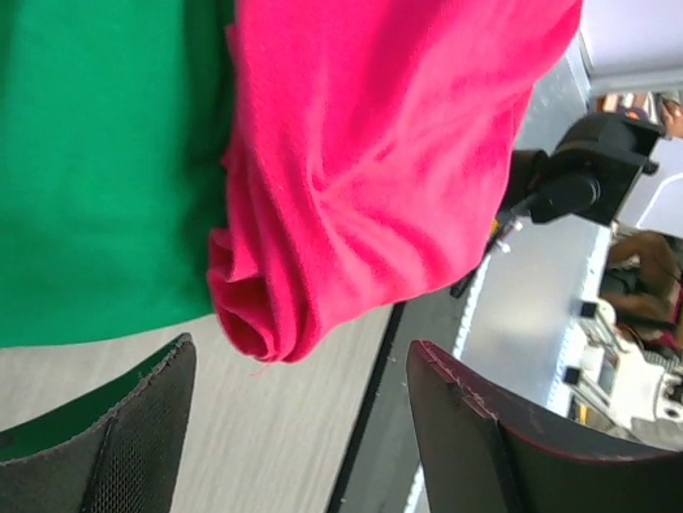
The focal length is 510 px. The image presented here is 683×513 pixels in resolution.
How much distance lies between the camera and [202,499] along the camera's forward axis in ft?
0.987

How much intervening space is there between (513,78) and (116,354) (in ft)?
0.724

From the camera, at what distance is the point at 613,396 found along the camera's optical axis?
1.013 m

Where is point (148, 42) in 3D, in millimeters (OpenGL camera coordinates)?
(-55, 61, -145)

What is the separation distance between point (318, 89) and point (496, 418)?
0.112 metres

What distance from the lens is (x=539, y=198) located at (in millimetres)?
434

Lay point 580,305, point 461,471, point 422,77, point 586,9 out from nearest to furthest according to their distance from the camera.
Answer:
point 461,471
point 422,77
point 586,9
point 580,305

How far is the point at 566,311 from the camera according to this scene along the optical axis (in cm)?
81.5

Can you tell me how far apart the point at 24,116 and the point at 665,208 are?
0.420 meters

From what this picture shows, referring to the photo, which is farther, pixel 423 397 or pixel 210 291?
pixel 210 291

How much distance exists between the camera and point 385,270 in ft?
0.654

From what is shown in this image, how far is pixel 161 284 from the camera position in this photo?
17.2 centimetres

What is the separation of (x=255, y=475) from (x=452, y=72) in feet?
0.908

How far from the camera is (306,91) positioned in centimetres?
15.6

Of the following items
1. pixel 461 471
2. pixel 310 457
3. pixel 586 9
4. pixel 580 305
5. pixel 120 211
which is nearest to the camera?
pixel 461 471

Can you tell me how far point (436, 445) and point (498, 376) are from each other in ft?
1.808

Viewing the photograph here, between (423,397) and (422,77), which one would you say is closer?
(423,397)

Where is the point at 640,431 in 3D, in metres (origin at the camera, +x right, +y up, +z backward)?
(0.605, -0.354, -1.038)

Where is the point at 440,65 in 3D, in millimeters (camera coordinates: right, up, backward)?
(33, 64, -175)

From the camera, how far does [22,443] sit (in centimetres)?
6.7

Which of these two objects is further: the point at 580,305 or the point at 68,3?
the point at 580,305

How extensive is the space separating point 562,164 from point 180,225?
0.343m

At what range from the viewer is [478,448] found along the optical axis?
0.089 metres
